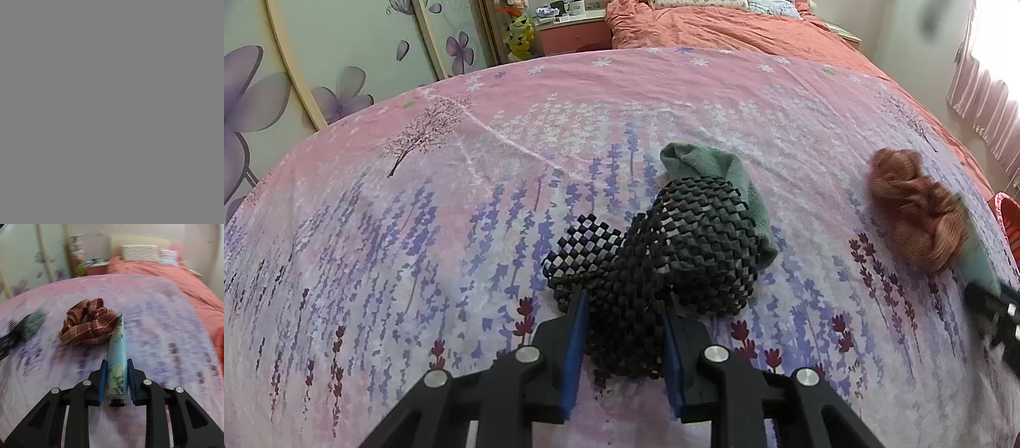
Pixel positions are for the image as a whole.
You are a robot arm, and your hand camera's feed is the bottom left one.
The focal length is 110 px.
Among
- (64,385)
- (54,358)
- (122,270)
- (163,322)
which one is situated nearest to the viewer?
(64,385)

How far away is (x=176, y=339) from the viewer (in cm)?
14.7

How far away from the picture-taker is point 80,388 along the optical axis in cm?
6.8

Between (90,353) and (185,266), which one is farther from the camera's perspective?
(185,266)

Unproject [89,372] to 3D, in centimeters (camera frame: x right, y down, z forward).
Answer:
(-2.9, 4.5, 12.8)

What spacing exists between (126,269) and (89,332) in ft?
4.511

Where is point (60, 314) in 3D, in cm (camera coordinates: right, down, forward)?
(-11.6, -4.7, 21.4)

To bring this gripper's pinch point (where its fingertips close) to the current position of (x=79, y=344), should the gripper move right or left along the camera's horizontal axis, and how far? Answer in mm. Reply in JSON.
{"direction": "left", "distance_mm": 57}

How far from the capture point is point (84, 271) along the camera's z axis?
1.752 metres

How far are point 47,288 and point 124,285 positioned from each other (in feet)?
1.069

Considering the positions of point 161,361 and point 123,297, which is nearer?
point 161,361

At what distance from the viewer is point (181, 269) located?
4.300 ft

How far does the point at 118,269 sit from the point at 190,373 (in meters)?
1.378

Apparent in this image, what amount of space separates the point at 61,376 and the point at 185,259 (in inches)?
108.14

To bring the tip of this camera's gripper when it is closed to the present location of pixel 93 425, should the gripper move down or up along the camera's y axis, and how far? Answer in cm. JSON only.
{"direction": "down", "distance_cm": 6.0}

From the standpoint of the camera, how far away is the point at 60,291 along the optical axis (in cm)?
30.6

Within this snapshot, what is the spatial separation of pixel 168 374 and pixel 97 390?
0.306 ft

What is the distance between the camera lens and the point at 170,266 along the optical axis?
4.462 feet

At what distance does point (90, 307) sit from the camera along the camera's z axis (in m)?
0.153

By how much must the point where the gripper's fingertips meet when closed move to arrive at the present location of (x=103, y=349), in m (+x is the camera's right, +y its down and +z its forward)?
(-0.020, -0.019, 0.019)

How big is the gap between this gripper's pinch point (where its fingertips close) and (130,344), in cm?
3.6

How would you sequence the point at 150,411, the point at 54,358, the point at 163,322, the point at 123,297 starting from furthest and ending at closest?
the point at 123,297 → the point at 163,322 → the point at 54,358 → the point at 150,411

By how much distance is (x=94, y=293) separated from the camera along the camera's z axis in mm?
258

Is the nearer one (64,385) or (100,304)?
(64,385)

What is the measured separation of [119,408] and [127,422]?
0.019m

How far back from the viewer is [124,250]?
4.571 feet

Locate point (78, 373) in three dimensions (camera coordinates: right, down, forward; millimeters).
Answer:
(-45, 48, 127)
